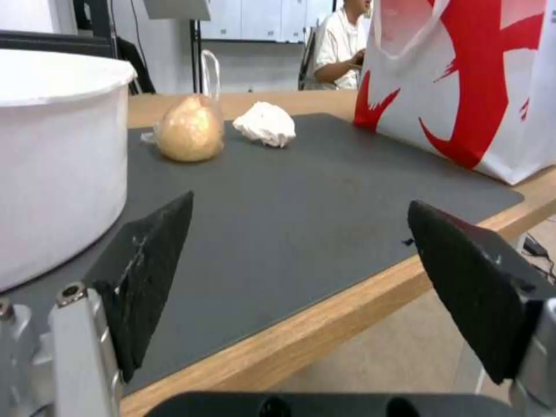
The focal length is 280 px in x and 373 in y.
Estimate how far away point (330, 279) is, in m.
0.219
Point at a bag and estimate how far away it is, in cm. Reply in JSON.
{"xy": [458, 80], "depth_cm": 38.0}
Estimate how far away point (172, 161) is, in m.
0.367
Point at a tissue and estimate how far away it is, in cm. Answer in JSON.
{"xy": [267, 123], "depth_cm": 42.8}
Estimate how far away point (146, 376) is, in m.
0.151
